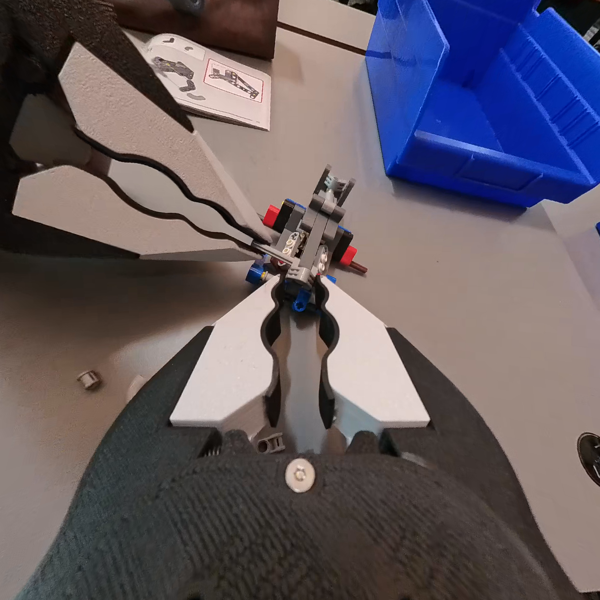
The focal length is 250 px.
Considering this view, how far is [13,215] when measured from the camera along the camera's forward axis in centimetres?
9.1

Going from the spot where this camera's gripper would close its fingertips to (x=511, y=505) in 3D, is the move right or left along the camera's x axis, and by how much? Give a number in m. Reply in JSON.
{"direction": "right", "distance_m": 0.041}

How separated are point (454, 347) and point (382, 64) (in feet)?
1.094

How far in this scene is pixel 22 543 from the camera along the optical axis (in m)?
0.104

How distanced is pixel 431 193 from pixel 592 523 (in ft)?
0.922

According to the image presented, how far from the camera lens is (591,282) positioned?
10.44 inches

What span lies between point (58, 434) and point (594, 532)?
310mm

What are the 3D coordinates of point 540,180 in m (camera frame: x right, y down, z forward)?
(0.233, -0.116, 0.244)

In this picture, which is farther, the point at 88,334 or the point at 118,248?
the point at 88,334

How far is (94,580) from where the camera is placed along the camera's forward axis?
3.8 centimetres

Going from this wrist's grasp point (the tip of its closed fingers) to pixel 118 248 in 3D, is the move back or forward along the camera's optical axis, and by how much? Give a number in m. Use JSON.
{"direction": "back", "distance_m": 0.043}

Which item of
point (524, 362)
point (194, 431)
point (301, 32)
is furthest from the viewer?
point (301, 32)

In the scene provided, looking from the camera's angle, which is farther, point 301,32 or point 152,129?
point 301,32

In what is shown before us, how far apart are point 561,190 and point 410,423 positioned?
0.335 meters

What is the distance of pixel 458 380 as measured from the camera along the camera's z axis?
0.181 m

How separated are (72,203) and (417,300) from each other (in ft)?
0.706

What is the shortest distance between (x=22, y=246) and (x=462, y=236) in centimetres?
31.3

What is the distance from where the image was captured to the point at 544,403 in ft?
0.617

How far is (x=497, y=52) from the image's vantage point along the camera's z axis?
1.213 feet

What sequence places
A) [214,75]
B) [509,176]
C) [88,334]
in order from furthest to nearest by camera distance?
[214,75] > [509,176] > [88,334]

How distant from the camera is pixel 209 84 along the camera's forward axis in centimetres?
25.5

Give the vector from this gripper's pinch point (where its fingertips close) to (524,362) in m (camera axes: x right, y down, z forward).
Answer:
(0.178, 0.065, 0.048)

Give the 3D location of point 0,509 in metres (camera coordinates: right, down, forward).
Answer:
(-0.126, 0.088, 0.106)

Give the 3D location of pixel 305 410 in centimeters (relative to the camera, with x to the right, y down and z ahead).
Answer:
(0.3, 6.6, 15.0)

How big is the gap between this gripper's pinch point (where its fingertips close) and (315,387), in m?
0.070

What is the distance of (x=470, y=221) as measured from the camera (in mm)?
264
